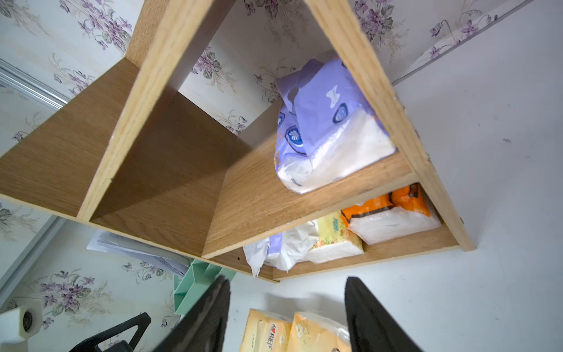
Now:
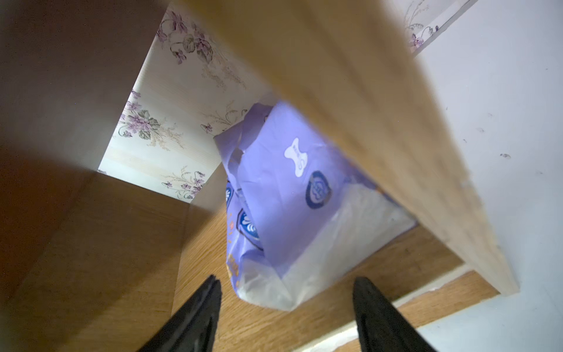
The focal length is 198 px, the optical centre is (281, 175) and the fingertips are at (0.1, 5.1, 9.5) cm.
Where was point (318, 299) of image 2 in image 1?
[325, 191]
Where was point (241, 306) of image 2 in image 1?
[271, 198]
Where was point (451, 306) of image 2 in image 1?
[420, 248]
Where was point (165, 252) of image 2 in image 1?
[217, 164]
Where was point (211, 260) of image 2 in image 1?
[252, 173]
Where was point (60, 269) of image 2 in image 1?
[155, 150]
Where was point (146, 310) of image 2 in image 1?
[201, 196]
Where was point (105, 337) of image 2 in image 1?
[178, 201]
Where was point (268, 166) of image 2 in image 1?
[314, 99]
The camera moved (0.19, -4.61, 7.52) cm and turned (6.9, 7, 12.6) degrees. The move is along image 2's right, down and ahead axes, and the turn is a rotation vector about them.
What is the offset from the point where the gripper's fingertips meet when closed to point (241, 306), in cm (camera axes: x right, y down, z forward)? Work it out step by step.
In image 1: (271, 198)
Lens distortion: small, but non-square pixels can throw off triangulation
Estimated depth ≈ 15.1 cm
Right of the camera ≈ -3.1 cm
Down from the camera ≈ 9.4 cm
From the fingertips = (right, down, depth) − fingertips = (-3.1, 9.4, 15.1) − (0.1, 5.1, 9.5) = (-3.2, 4.3, 5.6) cm
Would closing now pinch that exact spot? no
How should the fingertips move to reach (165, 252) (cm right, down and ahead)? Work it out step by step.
In image 1: (217, 164)
Lens distortion: small, but non-square pixels can throw off triangulation
Estimated depth ≈ 28.8 cm
Right of the camera ≈ -17.0 cm
Down from the camera ≈ 10.5 cm
From the fingertips = (right, down, depth) − fingertips = (-17.0, 10.5, 28.8) − (0.1, 5.1, 9.5) = (-17.1, 5.4, 19.3) cm
Would closing now pinch that exact spot? no
